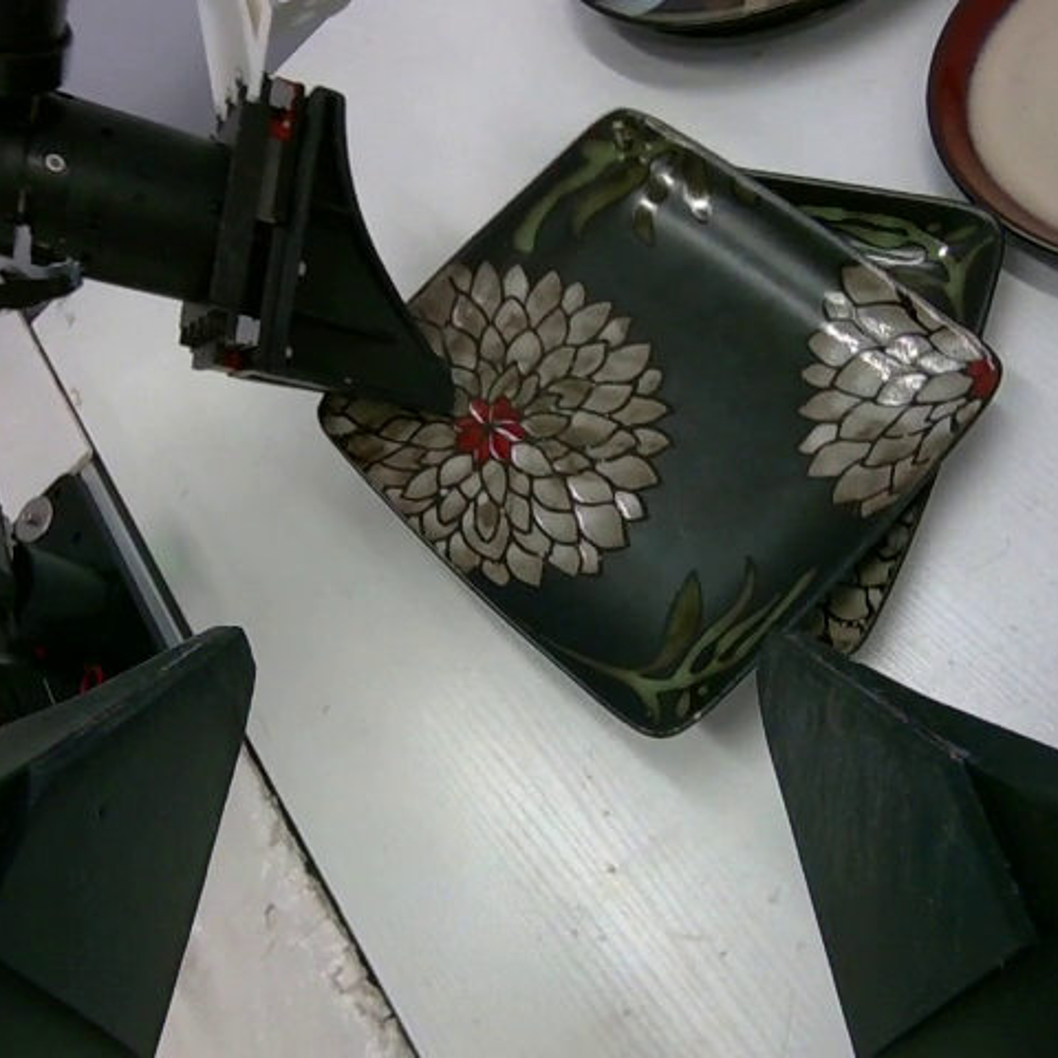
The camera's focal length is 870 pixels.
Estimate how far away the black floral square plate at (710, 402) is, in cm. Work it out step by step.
True span ≈ 22.4 cm
Opposite edges: (500, 611), (865, 192)
Apparent span = √((865 - 500)² + (611 - 192)²) = 556 px
Depth = focal length × true span / apparent span = 870 × 22.4 / 556 = 35.1 cm
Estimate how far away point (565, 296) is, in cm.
35.9
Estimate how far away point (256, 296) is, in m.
0.29
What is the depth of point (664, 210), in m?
0.36
